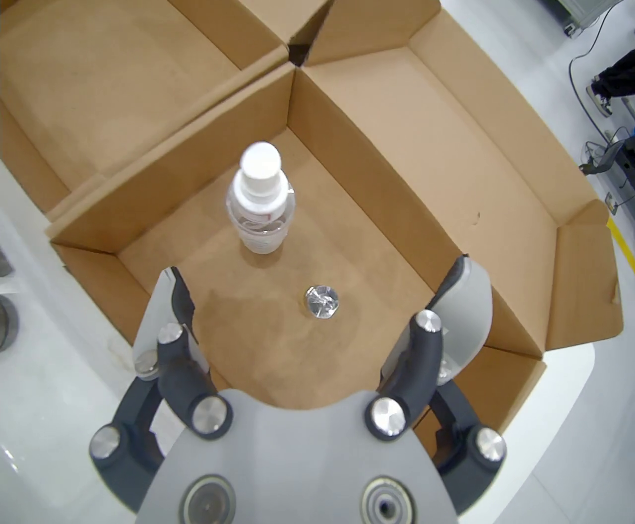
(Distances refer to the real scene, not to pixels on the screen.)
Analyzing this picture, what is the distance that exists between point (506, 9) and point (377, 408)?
232.5 cm

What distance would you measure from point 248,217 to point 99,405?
212 millimetres

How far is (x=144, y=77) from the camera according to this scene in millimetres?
224

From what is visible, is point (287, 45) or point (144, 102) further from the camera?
point (144, 102)

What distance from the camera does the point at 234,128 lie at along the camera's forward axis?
187 millimetres

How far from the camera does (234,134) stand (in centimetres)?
19.3

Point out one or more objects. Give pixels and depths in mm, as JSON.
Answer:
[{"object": "bottle", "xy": [259, 197], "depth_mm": 105}, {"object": "box", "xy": [445, 148], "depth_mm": 225}]

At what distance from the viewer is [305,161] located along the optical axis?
23.9cm

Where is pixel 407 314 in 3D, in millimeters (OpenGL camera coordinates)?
(99, -65, -236)

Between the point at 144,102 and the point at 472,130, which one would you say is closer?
the point at 144,102

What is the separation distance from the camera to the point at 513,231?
0.740ft

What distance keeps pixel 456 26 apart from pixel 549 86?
1.734 metres

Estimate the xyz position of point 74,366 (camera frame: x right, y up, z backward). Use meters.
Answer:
(-0.193, -0.096, -0.184)

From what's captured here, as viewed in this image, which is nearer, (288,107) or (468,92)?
(288,107)

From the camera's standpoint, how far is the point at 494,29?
1.216 m

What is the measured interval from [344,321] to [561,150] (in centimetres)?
34.0

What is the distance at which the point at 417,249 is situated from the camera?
0.723 ft

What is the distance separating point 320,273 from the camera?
227mm
